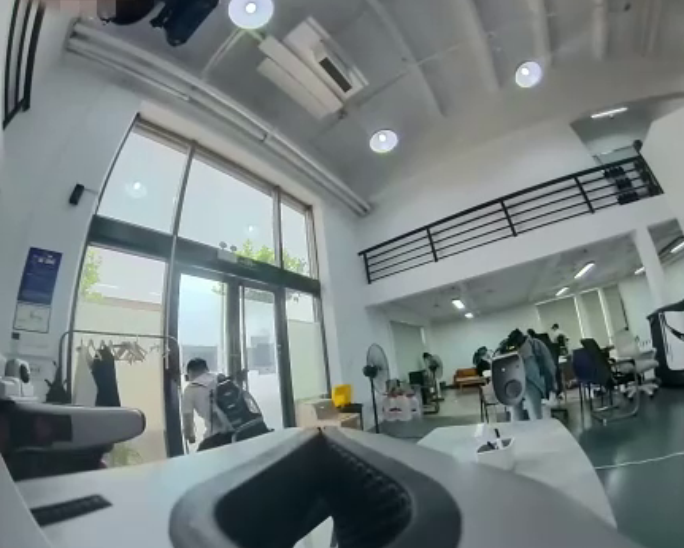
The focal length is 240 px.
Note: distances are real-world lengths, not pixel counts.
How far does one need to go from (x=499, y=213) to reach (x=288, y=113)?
13.922 feet

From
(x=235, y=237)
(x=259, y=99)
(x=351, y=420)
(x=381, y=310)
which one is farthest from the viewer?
(x=381, y=310)

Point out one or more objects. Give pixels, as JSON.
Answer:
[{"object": "table", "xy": [516, 455]}]

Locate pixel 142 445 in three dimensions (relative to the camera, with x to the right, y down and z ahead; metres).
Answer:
(-1.823, 1.497, 1.399)

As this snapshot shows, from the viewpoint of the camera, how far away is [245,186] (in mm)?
3685

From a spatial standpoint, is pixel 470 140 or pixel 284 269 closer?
pixel 284 269

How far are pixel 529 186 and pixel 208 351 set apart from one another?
5.458 m

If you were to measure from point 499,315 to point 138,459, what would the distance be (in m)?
8.079

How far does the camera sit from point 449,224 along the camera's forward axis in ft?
14.294

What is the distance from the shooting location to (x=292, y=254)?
13.485ft

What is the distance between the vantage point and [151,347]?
5.817 ft

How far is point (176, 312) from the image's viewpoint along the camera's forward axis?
7.049 feet

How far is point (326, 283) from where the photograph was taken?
4.174 meters

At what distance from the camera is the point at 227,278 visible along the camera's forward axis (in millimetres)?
2822

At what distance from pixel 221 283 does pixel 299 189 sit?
2442 mm

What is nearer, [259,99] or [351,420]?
[351,420]

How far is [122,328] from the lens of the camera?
169.0 centimetres

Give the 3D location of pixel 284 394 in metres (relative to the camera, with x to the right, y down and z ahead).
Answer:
(-0.749, 1.579, 2.826)
